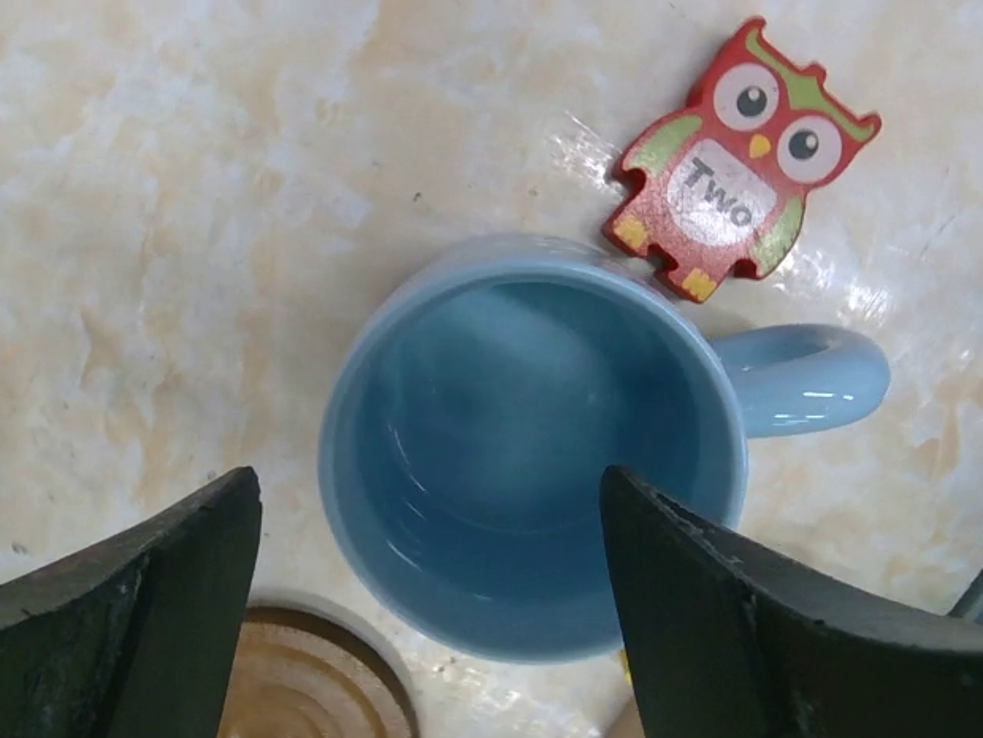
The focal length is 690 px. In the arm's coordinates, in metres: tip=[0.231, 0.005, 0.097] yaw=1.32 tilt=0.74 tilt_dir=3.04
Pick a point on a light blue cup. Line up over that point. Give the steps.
Light blue cup: pixel (530, 373)
Spot straight below the gripper: (467, 415)
Gap right in the image: about 0.021 m
Gap up in the image: about 0.014 m
Image right, in the arm's axes = (cos(yaw), sin(yaw)) = (cos(1.32), sin(1.32)) = (0.248, 0.969)
Image up, in the arm's axes = (-sin(yaw), cos(yaw)) = (-0.969, 0.248)
Move = gap right * image right + gap up * image up = 0.021 * (0.248, 0.969) + 0.014 * (-0.969, 0.248) = (-0.008, 0.024) m
New position = tip + move = (0.231, 0.005) + (-0.008, 0.024) = (0.223, 0.029) m
Distance to move = sqrt((-0.008)^2 + 0.024^2) = 0.025 m
Lined up already (within 0.02 m)? 0.025 >= 0.02, so no
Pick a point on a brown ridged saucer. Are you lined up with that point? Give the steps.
Brown ridged saucer: pixel (321, 702)
Spot straight below the gripper: (467, 415)
Gap right in the image: about -0.051 m
Gap up in the image: about -0.107 m
Image right, in the arm's axes = (cos(yaw), sin(yaw)) = (cos(1.32), sin(1.32)) = (0.248, 0.969)
Image up, in the arm's axes = (-sin(yaw), cos(yaw)) = (-0.969, 0.248)
Move = gap right * image right + gap up * image up = -0.051 * (0.248, 0.969) + (-0.107) * (-0.969, 0.248) = (0.091, -0.076) m
New position = tip + move = (0.231, 0.005) + (0.091, -0.076) = (0.322, -0.071) m
Distance to move = sqrt(0.091^2 + (-0.076)^2) = 0.119 m
Lined up (within 0.02 m)? 0.119 >= 0.02, so no
